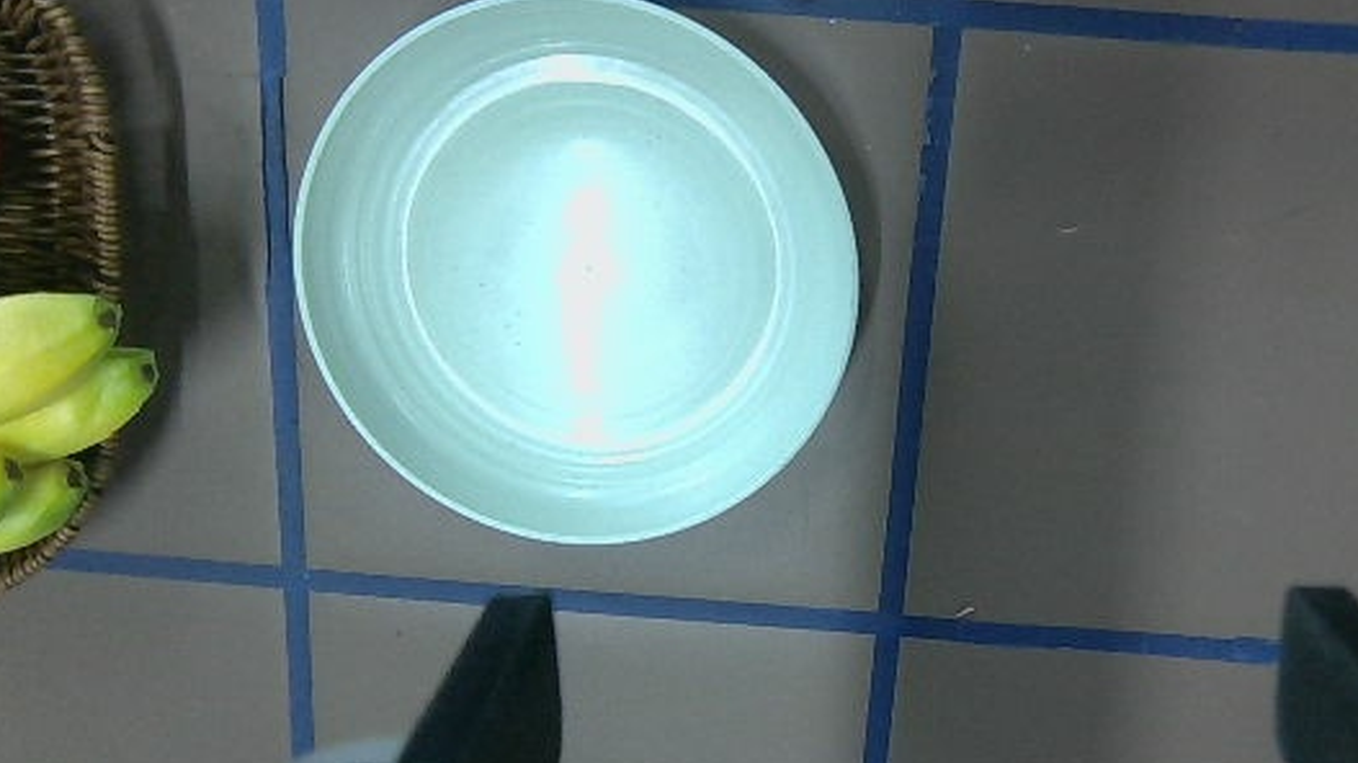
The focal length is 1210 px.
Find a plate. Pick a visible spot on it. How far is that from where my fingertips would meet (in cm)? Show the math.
Where the fingertips would meet: at (916, 614), depth: about 15.9 cm
Plate: at (578, 284), depth: about 43.4 cm
Ahead = object depth - fingertip depth = 43.4 - 15.9 = 27.5 cm
Right of the fingertips: about -10.2 cm
Down from the fingertips: about -5.2 cm
Distance = sqrt(ahead^2 + right^2 + down^2) = sqrt(27.5^2 + (-10.2)^2 + (-5.2)^2) = 29.8 cm
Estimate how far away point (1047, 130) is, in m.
0.422
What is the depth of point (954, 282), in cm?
43.7
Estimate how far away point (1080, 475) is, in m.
0.456
